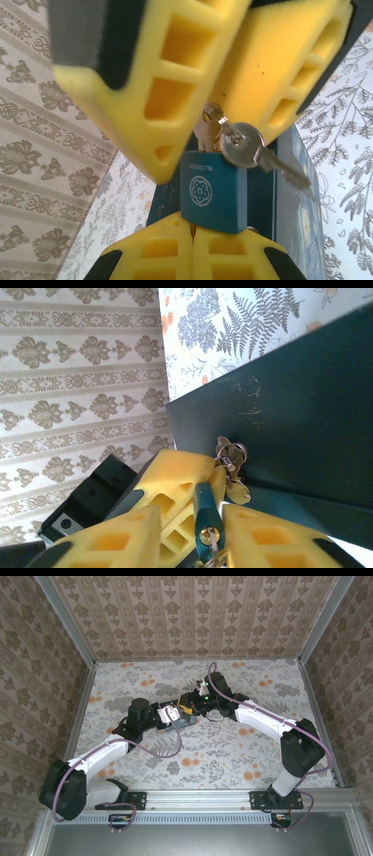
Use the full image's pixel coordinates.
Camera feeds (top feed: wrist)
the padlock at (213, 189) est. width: 24 millimetres
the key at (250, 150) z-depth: 67 millimetres
